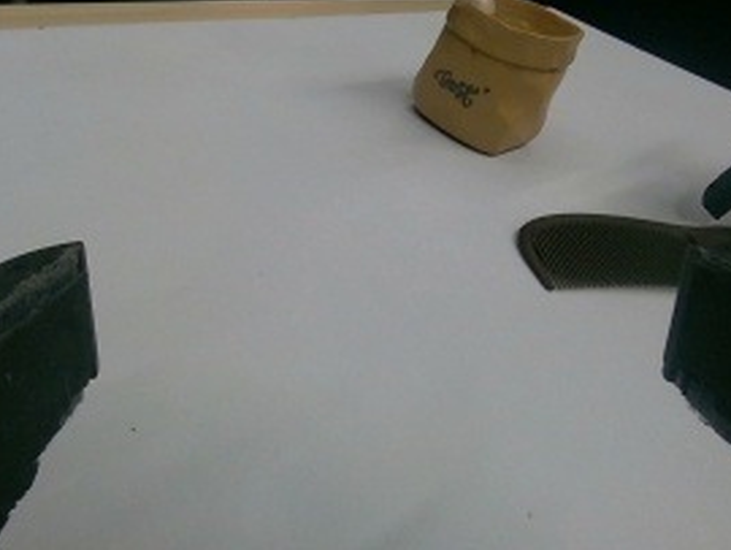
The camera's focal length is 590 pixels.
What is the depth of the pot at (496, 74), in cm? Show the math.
Actual size ~ 7.6 cm
Opposite edges: (441, 27), (559, 81)
Size in pixels = sqrt((559 - 441)**2 + (81 - 27)**2) = 130 px
Distance = focal length * actual size / size in pixels = 590 * 7.6 / 130 = 34.5 cm
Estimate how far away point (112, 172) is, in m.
0.270
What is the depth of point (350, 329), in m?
0.225
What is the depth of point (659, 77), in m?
0.571
